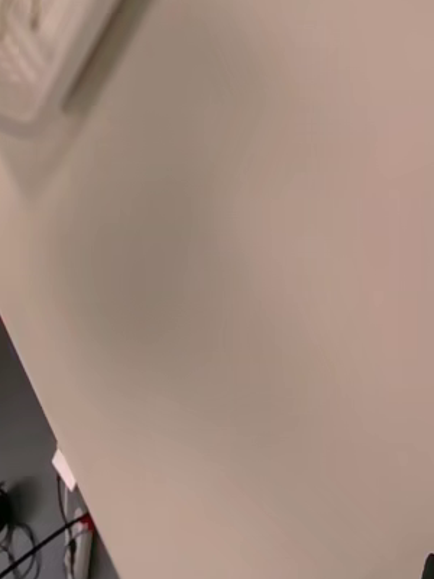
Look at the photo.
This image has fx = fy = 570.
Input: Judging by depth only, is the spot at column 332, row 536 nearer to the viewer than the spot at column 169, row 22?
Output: Yes
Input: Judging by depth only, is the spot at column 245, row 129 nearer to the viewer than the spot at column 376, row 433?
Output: No
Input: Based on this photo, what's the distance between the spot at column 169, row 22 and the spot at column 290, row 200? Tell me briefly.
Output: About 20.1cm, straight-line.
